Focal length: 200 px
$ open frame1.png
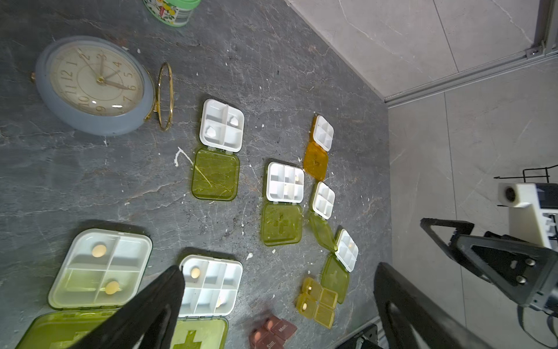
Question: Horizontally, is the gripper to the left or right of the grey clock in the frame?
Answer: Right

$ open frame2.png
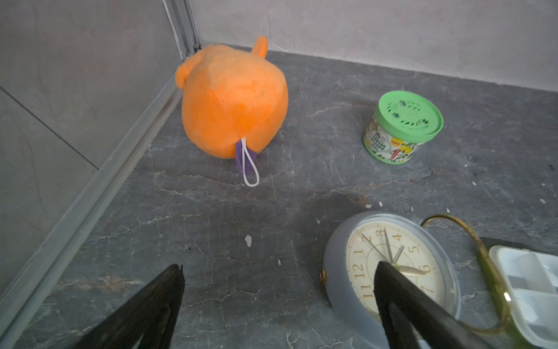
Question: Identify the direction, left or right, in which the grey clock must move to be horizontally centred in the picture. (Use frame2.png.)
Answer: Left

